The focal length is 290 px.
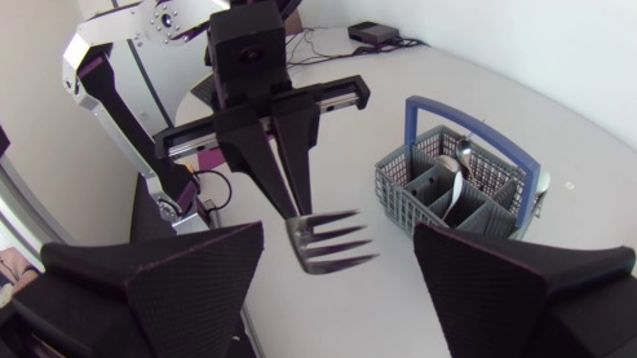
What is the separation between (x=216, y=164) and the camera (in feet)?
2.492

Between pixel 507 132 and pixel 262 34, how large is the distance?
24.49 inches

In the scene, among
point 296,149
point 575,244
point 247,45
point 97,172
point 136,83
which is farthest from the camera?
point 136,83

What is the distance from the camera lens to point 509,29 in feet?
2.056

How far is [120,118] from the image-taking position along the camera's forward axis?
375 millimetres

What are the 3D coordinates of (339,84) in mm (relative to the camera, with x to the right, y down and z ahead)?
(15, -71, 214)

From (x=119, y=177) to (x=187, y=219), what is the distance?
78.73 inches

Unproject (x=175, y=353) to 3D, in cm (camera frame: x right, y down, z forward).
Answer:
(-3.4, 4.1, 5.3)

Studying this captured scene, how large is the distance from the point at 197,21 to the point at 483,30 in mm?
850

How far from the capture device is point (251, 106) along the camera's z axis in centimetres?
18.6

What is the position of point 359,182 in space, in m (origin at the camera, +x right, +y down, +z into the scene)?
(0.082, 0.008, 0.583)

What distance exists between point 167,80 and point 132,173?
954 millimetres

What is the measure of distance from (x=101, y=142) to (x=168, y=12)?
2.214m

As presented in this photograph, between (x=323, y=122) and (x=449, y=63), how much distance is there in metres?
0.485

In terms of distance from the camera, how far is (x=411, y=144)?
0.443 meters

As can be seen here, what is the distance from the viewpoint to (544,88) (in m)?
0.617

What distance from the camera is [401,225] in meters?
0.460

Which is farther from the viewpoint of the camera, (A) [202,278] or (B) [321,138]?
(B) [321,138]

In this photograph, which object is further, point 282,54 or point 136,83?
point 136,83

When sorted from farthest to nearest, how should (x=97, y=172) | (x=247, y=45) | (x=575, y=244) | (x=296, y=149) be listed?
(x=97, y=172), (x=575, y=244), (x=296, y=149), (x=247, y=45)

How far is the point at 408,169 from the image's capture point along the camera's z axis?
0.477 metres

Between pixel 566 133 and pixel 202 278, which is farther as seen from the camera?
pixel 566 133

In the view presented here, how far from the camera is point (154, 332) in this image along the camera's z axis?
0.156 ft
